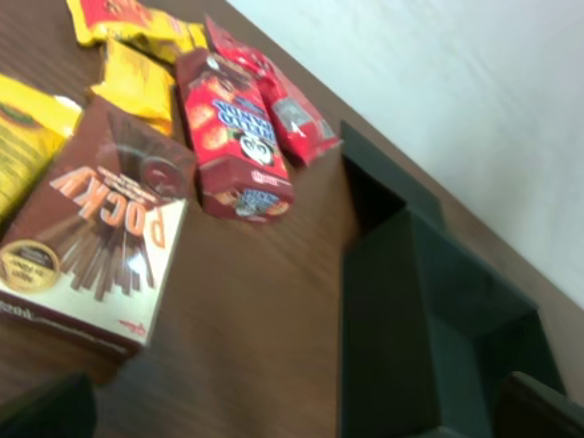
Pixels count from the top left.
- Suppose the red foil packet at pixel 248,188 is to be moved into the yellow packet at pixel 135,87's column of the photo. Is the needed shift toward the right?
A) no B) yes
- A) no
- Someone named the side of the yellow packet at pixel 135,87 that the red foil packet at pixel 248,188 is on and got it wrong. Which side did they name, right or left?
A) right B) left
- B) left
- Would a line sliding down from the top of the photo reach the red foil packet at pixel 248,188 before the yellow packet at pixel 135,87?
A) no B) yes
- A) no
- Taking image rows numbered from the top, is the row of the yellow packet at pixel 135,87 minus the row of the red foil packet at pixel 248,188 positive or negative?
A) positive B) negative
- B) negative
